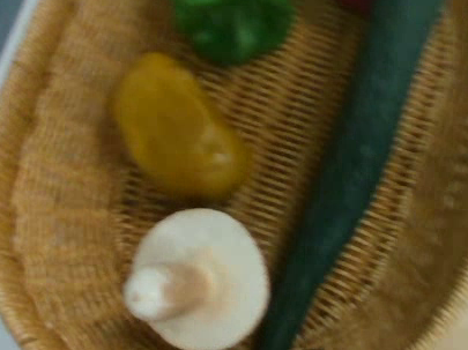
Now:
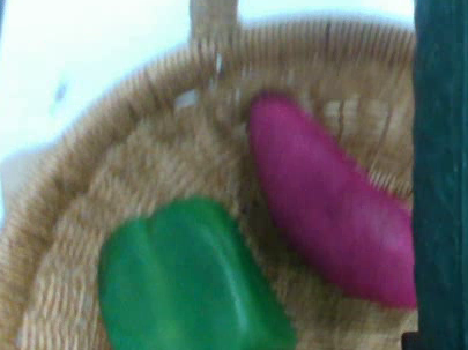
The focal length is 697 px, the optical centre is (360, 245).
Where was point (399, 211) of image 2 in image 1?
out of view
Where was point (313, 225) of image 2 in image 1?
out of view
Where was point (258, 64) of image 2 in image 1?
out of view
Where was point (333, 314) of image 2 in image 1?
[323, 24]
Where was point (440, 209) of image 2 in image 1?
out of view
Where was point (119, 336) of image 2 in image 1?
out of view
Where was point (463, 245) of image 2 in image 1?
out of view
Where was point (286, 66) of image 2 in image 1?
out of view
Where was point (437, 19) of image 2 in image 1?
out of view
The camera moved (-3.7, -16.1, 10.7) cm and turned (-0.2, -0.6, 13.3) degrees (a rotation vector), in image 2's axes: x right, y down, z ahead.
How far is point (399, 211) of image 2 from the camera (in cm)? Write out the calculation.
In image 1: out of view, so can't triangulate
Estimated depth ≈ 28.9 cm
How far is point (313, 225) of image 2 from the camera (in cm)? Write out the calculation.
In image 1: out of view, so can't triangulate
Estimated depth ≈ 28.7 cm
